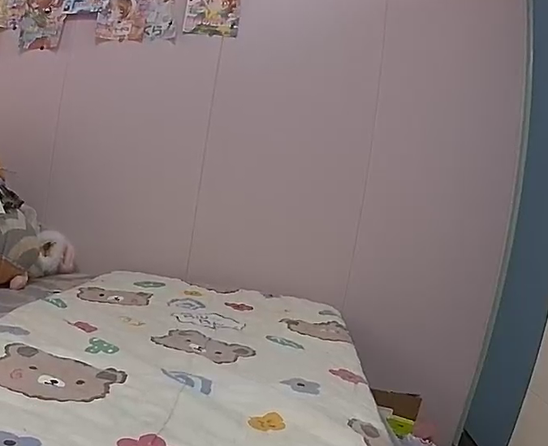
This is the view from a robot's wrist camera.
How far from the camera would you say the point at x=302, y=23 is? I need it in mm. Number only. 1828
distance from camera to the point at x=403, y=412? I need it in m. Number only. 1.846
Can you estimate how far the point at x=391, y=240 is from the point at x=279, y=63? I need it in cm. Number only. 77.5
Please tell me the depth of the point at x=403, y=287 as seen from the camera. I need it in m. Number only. 1.860
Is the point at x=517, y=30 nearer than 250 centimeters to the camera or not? Yes
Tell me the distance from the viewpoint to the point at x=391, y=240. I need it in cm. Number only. 185.5
